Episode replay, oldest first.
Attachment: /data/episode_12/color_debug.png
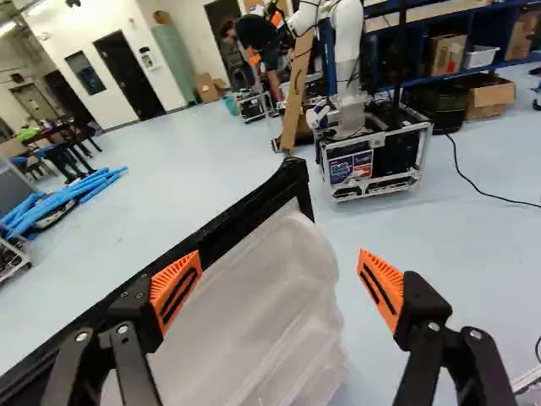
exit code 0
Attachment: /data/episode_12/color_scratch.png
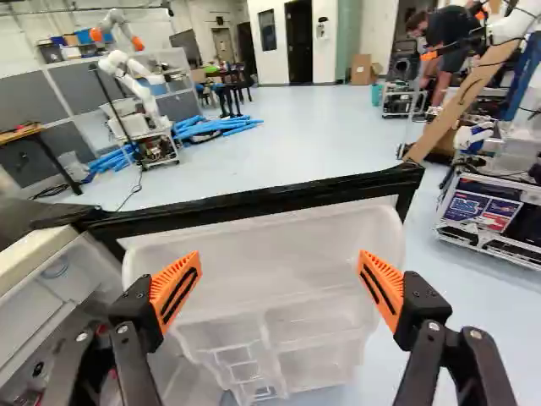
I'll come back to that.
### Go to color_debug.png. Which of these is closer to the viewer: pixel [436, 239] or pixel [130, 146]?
pixel [436, 239]

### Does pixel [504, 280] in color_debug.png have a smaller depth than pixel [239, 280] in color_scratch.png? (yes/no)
no

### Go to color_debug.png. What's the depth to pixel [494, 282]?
about 81.7 cm

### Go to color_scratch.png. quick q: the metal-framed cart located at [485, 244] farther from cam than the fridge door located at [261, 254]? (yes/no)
yes

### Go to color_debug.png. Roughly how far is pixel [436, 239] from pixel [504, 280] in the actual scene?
about 28.7 cm

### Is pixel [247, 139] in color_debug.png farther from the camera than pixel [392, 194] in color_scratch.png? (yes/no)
yes

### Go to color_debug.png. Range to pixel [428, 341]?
about 9.7 cm

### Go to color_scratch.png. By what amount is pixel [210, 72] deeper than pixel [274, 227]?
about 466.1 cm

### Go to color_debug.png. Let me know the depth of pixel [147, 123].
about 565.3 cm

